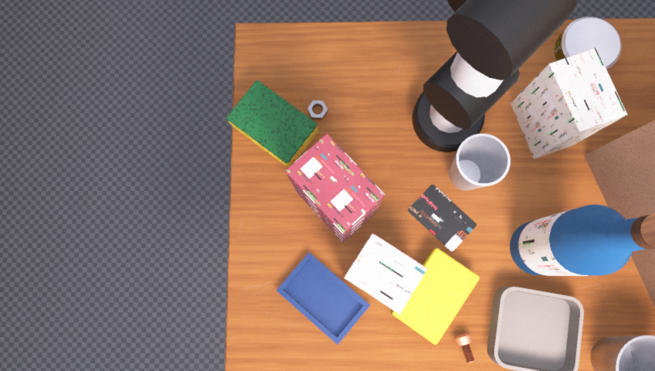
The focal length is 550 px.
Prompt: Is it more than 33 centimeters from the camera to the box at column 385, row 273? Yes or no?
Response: Yes

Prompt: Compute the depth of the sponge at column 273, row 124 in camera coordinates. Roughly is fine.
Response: 77 centimeters

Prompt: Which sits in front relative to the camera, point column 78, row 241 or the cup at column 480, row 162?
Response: The cup at column 480, row 162

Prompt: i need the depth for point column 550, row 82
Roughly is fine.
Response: 67 centimeters

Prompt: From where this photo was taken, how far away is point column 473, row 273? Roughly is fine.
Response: 73 centimeters

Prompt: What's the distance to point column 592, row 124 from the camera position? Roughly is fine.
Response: 64 centimeters

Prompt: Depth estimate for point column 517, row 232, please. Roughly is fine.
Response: 75 centimeters

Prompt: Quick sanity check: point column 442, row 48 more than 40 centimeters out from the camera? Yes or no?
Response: Yes

